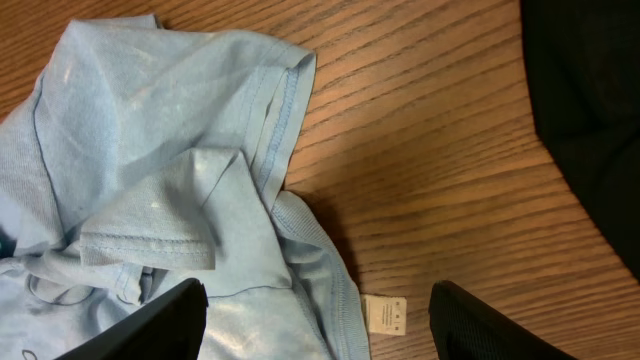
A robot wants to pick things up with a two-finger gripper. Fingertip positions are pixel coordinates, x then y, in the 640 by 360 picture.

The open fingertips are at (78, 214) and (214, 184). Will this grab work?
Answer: Yes

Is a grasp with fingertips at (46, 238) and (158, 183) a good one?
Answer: No

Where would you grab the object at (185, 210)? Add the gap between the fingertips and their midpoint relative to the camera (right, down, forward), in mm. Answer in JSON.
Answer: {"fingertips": [[87, 214], [238, 235]], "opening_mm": 87, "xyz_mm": [-87, 26, 181]}

